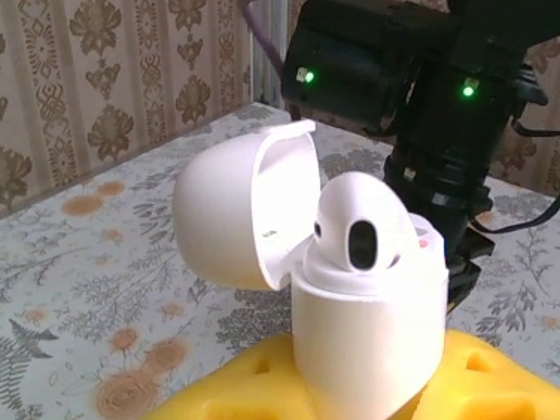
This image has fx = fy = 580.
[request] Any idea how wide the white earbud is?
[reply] Probably around 1.2 cm.
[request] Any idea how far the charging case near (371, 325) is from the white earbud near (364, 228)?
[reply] Roughly 1.1 cm.
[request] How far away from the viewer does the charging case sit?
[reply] The charging case sits about 6.9 cm away.
